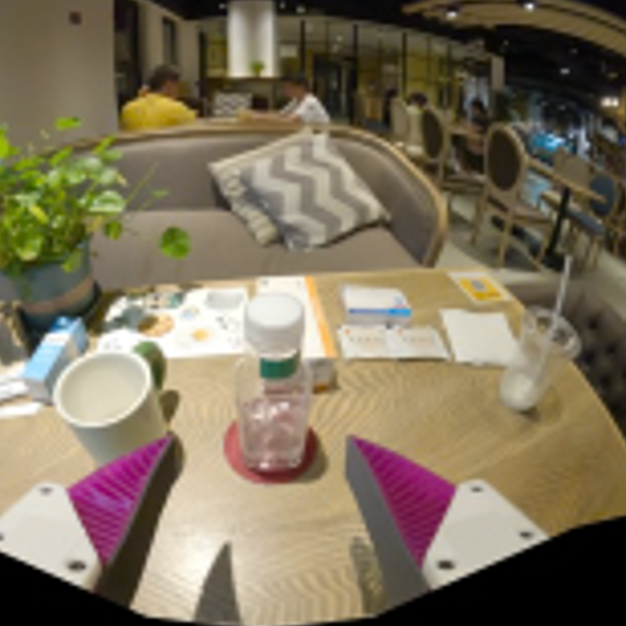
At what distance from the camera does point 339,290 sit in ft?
1.829

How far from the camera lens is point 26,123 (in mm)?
1238

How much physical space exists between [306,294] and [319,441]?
0.184 metres

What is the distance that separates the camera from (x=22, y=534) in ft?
0.178

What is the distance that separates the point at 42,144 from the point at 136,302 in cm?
192.8

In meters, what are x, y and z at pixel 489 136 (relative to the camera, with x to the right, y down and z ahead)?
(1.284, -1.201, 2.022)

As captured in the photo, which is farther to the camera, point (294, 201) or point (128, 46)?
point (128, 46)

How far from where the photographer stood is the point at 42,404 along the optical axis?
1.026 feet

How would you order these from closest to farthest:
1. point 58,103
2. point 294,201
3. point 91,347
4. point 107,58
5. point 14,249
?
1. point 14,249
2. point 91,347
3. point 294,201
4. point 58,103
5. point 107,58

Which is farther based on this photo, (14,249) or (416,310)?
(416,310)

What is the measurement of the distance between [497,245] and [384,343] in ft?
8.928

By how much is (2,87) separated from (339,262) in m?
1.827

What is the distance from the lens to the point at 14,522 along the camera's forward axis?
57 mm

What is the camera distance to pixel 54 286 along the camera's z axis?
366mm

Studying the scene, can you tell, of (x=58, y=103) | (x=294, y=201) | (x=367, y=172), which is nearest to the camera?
(x=294, y=201)

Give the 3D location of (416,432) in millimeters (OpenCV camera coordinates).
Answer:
(113, 125, 351)

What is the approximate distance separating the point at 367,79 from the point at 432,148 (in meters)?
3.671

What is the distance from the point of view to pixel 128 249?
1.021m

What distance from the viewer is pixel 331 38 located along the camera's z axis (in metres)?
4.645

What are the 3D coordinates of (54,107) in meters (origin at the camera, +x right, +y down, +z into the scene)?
(-1.581, -1.330, 1.511)

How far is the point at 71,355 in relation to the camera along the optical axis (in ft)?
1.165

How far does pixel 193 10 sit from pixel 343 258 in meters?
5.745

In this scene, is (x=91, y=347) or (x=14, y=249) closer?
(x=14, y=249)
